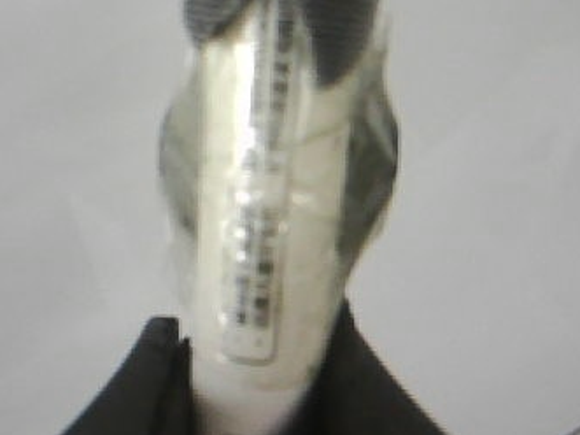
- Is the point at x=177, y=195 nearer to the camera than the point at x=521, y=328, or the other way round?
- The point at x=177, y=195
- Distance of the point at x=120, y=65 relative to the point at x=198, y=399?
- 11 cm
- What distance is the point at x=127, y=379 from the camera at?
- 9 cm
